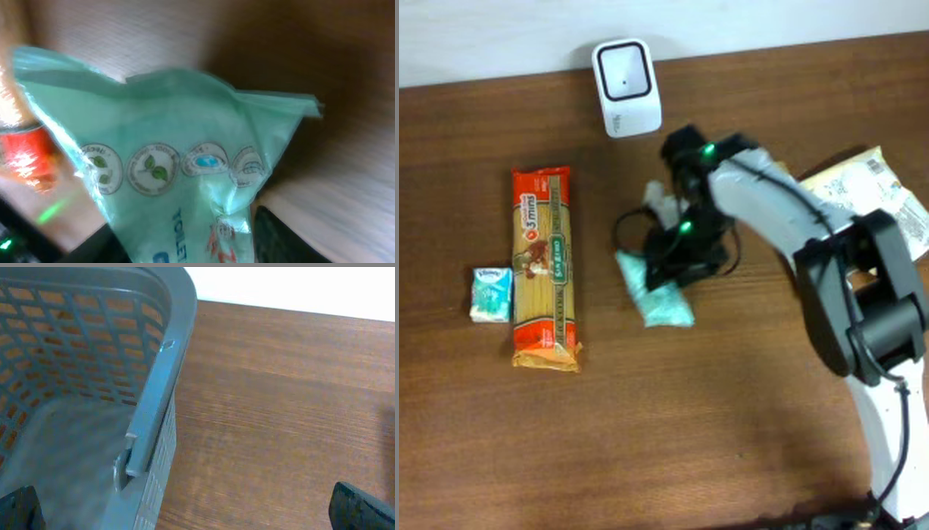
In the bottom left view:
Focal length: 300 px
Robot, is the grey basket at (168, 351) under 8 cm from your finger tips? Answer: No.
